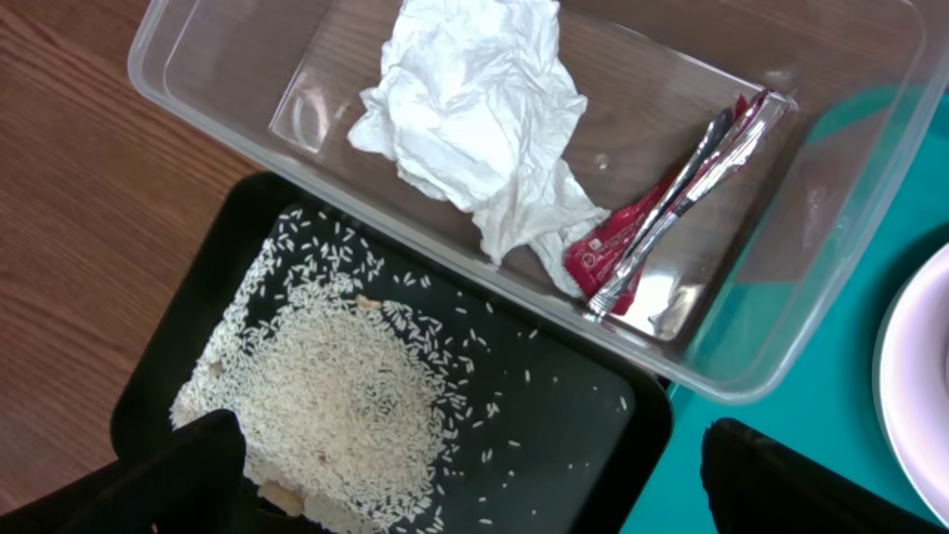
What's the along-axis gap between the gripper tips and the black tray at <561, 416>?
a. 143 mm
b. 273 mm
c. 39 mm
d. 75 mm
a

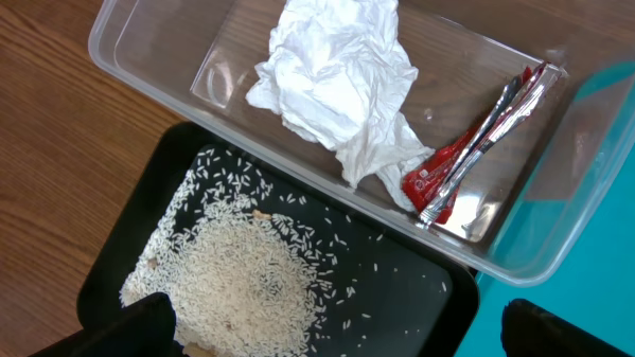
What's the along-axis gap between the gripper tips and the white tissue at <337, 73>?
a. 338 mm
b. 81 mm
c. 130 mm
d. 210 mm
d

